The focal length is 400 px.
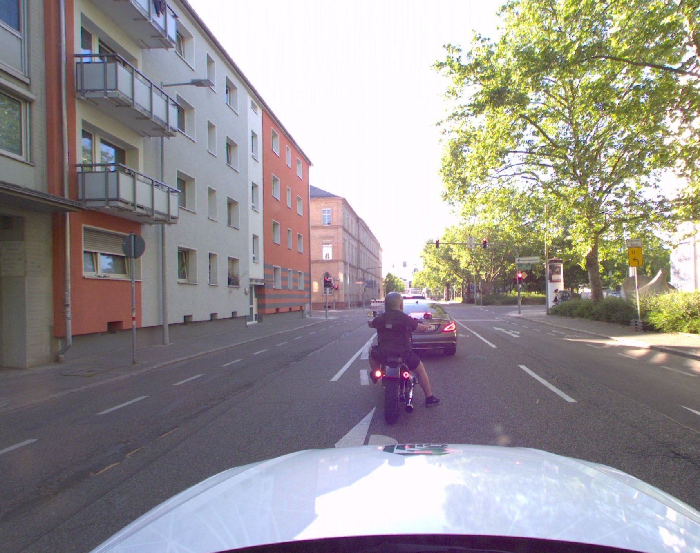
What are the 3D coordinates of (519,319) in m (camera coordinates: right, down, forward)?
(10.95, 2.70, 23.91)

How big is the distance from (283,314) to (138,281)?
13.7 m

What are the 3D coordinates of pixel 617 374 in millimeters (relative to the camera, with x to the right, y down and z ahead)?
(5050, 1816, 6706)

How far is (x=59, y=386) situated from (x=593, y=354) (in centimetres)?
1167

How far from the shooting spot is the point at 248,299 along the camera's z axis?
2112 centimetres

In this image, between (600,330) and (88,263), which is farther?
(600,330)

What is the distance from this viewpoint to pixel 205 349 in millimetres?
13070

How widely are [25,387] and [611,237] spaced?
23.8 m

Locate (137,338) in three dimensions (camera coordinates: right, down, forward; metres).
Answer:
(-6.44, 1.94, 13.50)

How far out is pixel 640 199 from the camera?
18727mm

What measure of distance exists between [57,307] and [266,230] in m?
13.8

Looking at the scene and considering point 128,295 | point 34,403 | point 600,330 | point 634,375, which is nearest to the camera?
point 634,375

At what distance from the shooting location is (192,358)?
11.7 meters

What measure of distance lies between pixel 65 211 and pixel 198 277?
6499 millimetres

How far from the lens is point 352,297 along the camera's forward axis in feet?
184

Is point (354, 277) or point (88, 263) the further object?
point (354, 277)

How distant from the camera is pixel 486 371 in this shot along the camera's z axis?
7416 millimetres

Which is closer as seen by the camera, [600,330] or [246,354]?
[246,354]

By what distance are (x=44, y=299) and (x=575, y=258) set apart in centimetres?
2126

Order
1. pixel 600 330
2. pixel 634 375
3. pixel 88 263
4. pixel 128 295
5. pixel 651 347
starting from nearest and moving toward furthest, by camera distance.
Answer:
pixel 634 375
pixel 651 347
pixel 88 263
pixel 128 295
pixel 600 330

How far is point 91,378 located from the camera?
359 inches

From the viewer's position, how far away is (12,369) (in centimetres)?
987

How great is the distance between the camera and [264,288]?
76.6 ft
